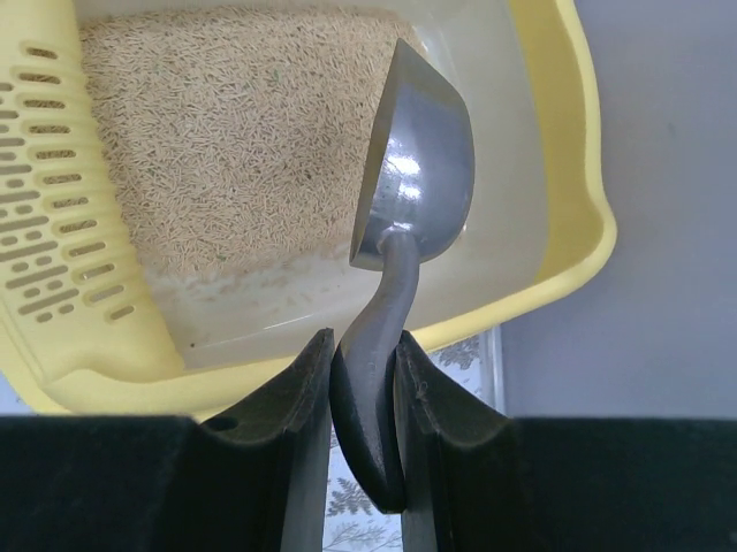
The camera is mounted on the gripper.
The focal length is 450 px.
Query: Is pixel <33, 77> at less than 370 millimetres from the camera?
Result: Yes.
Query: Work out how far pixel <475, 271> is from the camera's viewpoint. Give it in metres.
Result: 0.39
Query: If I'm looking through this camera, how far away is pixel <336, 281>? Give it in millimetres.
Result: 363
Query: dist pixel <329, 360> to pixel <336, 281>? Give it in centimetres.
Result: 25
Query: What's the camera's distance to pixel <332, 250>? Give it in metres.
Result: 0.36
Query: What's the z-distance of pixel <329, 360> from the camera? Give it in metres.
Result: 0.11
